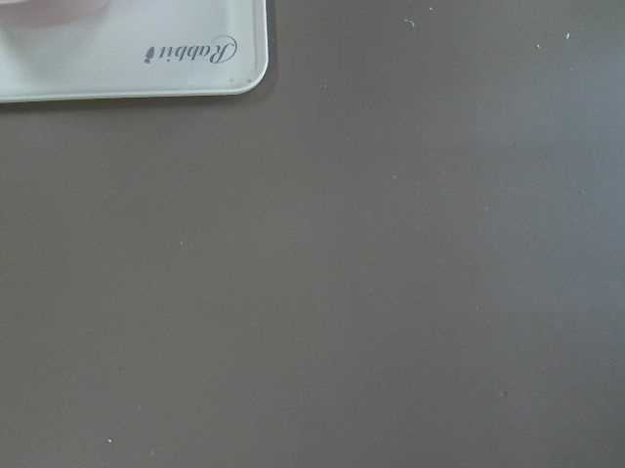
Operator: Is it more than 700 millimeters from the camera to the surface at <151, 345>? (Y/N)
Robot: N
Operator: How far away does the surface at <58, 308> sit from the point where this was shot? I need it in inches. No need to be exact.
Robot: It's 16 inches away.
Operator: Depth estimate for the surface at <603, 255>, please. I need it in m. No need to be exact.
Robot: Somewhere near 0.45 meters.
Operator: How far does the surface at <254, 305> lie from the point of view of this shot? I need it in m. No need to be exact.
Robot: Somewhere near 0.42 meters.
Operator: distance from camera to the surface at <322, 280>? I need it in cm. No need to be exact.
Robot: Roughly 42 centimeters from the viewpoint.
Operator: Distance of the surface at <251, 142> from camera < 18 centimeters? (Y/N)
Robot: N
